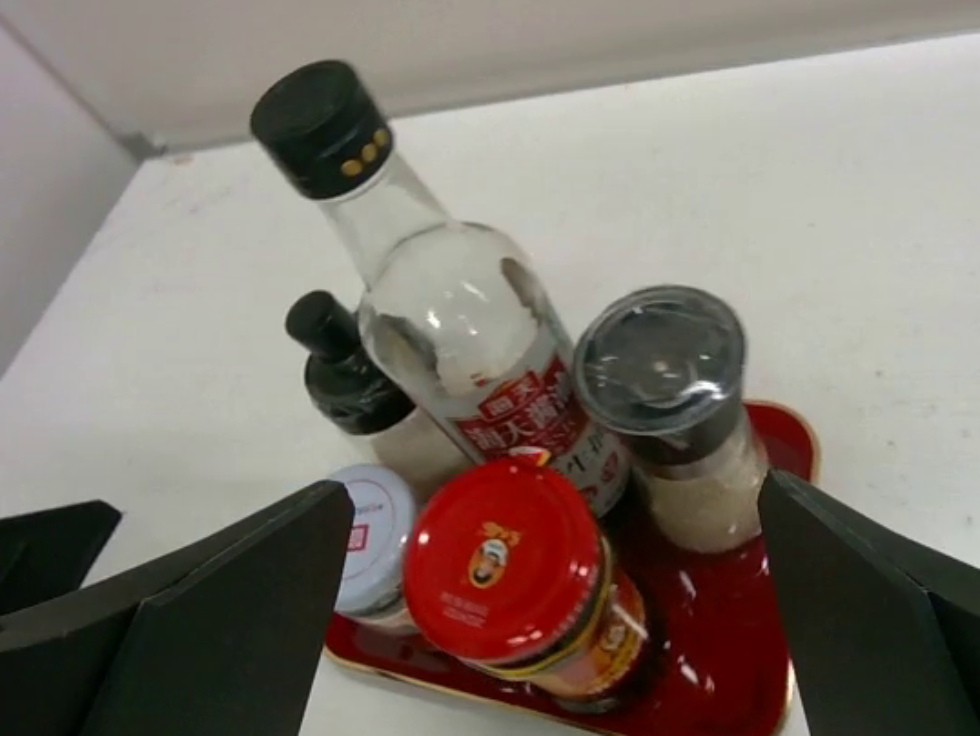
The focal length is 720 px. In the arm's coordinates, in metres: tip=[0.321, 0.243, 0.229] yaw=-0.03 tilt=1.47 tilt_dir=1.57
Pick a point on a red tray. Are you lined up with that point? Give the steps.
Red tray: pixel (713, 707)
Spot straight below the gripper: (708, 696)
Gap right in the image: about 0.002 m
Gap up in the image: about -0.005 m
Image right, in the arm's axes = (cos(yaw), sin(yaw)) = (cos(-0.03), sin(-0.03)) = (1.000, -0.030)
Image up, in the arm's axes = (-sin(yaw), cos(yaw)) = (0.030, 1.000)
Move = gap right * image right + gap up * image up = 0.002 * (1.000, -0.030) + (-0.005) * (0.030, 1.000) = (0.002, -0.005) m
New position = tip + move = (0.321, 0.243) + (0.002, -0.005) = (0.323, 0.238) m
Distance to move = sqrt(0.002^2 + (-0.005)^2) = 0.005 m
Lined up (within 0.02 m)? 0.005 < 0.02, so yes
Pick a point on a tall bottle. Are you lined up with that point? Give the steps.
Tall bottle: pixel (458, 321)
Spot straight below the gripper: (708, 696)
Gap right in the image: about -0.044 m
Gap up in the image: about 0.084 m
Image right, in the arm's axes = (cos(yaw), sin(yaw)) = (cos(-0.03), sin(-0.03)) = (1.000, -0.030)
Image up, in the arm's axes = (-sin(yaw), cos(yaw)) = (0.030, 1.000)
Move = gap right * image right + gap up * image up = -0.044 * (1.000, -0.030) + 0.084 * (0.030, 1.000) = (-0.041, 0.085) m
New position = tip + move = (0.321, 0.243) + (-0.041, 0.085) = (0.280, 0.328) m
Distance to move = sqrt((-0.041)^2 + 0.085^2) = 0.094 m
Lined up (within 0.02 m)? 0.094 >= 0.02, so no
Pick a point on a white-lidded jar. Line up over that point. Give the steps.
White-lidded jar: pixel (368, 598)
Spot straight below the gripper: (708, 696)
Gap right in the image: about -0.119 m
Gap up in the image: about 0.028 m
Image right, in the arm's axes = (cos(yaw), sin(yaw)) = (cos(-0.03), sin(-0.03)) = (1.000, -0.030)
Image up, in the arm's axes = (-sin(yaw), cos(yaw)) = (0.030, 1.000)
Move = gap right * image right + gap up * image up = -0.119 * (1.000, -0.030) + 0.028 * (0.030, 1.000) = (-0.118, 0.032) m
New position = tip + move = (0.321, 0.243) + (-0.118, 0.032) = (0.203, 0.275) m
Distance to move = sqrt((-0.118)^2 + 0.032^2) = 0.122 m
Lined up before moving (within 0.02 m)? 0.122 >= 0.02, so no
